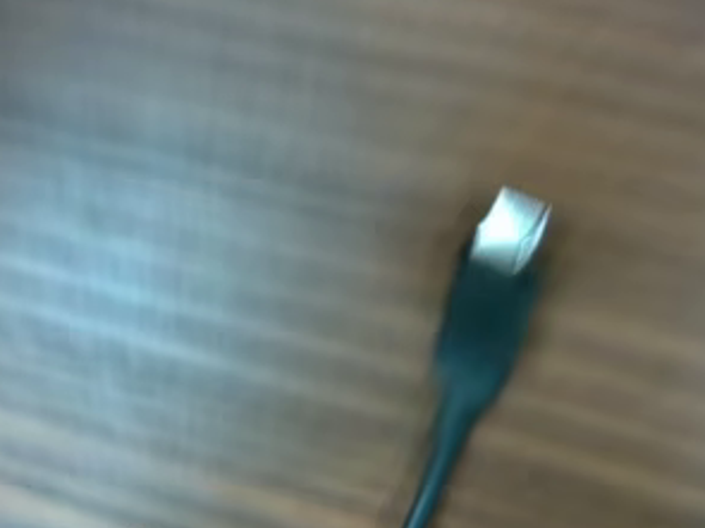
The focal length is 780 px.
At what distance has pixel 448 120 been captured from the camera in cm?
10.8

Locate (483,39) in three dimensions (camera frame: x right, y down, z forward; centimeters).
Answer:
(1.7, -2.9, 10.2)

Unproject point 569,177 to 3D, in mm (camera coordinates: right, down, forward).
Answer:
(30, -12, 107)

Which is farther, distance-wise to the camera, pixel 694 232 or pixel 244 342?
pixel 244 342

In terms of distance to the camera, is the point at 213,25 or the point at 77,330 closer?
the point at 213,25

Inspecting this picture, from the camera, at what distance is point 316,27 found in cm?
10.8

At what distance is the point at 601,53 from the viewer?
0.099 m

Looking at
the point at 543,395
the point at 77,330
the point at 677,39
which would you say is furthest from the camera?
the point at 77,330

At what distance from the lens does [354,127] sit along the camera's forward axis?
11.2 centimetres

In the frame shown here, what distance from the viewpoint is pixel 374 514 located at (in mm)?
144

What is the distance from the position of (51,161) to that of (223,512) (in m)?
0.075

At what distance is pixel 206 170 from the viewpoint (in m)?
0.122

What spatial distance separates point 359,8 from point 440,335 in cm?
5.0

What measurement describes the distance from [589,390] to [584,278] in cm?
2.0

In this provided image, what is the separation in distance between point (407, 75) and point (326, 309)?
4.0 centimetres

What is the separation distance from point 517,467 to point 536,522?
12mm

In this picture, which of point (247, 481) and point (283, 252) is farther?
point (247, 481)

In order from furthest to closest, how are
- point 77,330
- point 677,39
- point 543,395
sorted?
point 77,330
point 543,395
point 677,39

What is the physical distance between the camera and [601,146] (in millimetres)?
104

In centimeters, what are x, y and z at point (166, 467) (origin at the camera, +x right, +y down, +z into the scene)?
(-3.7, 4.0, 15.3)

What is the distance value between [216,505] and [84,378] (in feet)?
0.118

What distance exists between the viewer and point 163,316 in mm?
137

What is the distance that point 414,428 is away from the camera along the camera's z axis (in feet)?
0.434
